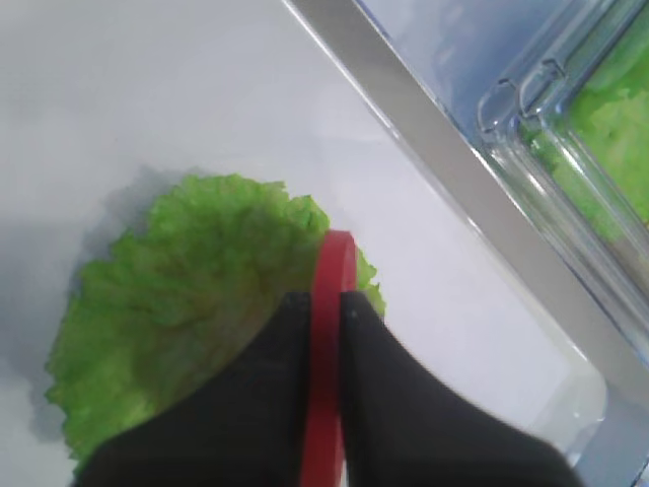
which nearer the surface at (x=589, y=336) or the surface at (x=379, y=386): surface at (x=379, y=386)
estimated depth of the surface at (x=21, y=60) (mm): 174
the surface at (x=34, y=62) depth from viewpoint (mm): 176
larger camera distance the surface at (x=566, y=370) or the surface at (x=381, y=356): surface at (x=566, y=370)
estimated depth of the surface at (x=532, y=336) (mm): 253
dist the surface at (x=532, y=336) to the surface at (x=566, y=370) (mm): 29
